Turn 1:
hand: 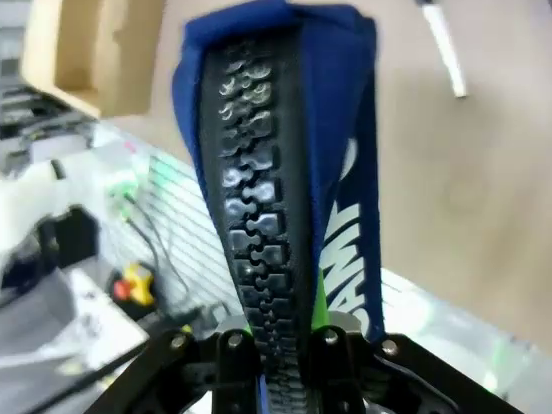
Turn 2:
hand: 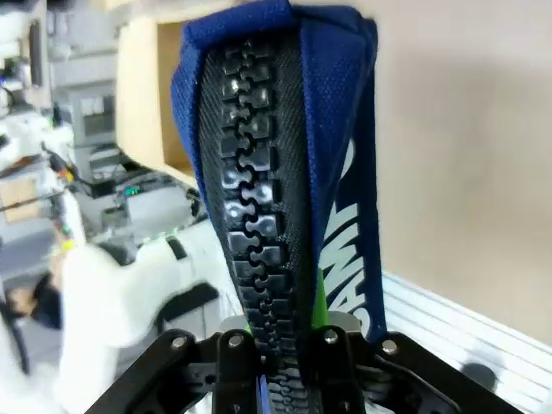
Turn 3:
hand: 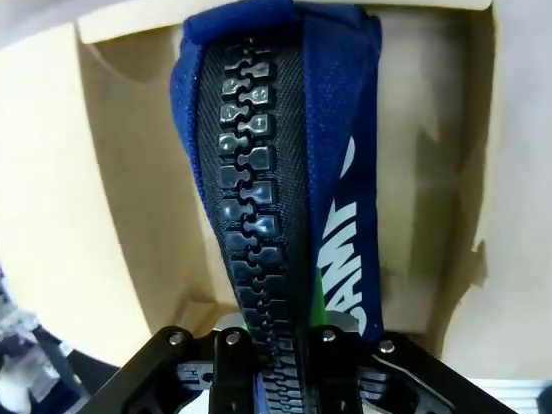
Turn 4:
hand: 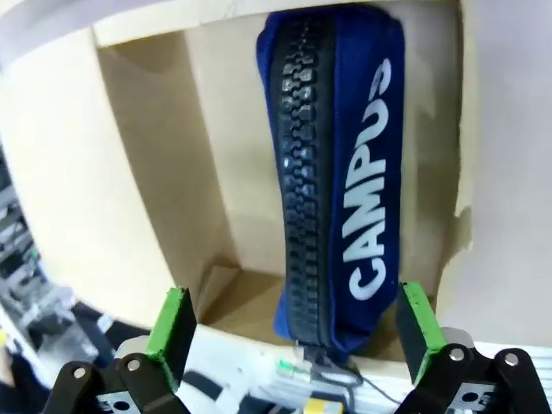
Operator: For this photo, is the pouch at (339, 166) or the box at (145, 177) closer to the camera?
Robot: The pouch.
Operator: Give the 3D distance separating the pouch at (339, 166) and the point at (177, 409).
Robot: 11.4 centimetres.
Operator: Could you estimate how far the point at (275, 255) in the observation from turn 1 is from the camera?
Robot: 9.8 centimetres.
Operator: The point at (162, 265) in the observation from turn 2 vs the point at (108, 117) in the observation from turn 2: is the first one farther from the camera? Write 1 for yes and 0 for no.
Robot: 0
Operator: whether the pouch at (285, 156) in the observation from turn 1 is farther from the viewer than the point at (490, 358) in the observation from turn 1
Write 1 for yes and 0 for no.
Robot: 0
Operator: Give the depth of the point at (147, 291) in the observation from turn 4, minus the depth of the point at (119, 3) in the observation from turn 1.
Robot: -11.6 centimetres.
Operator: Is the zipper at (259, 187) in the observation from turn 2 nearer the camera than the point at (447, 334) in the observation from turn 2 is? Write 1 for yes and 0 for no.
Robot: 1
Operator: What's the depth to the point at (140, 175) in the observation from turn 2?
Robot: 225.1 centimetres.
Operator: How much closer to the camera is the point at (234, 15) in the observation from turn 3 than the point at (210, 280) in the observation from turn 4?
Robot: 21.5 centimetres.
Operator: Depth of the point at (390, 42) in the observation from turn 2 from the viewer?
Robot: 32.4 centimetres.
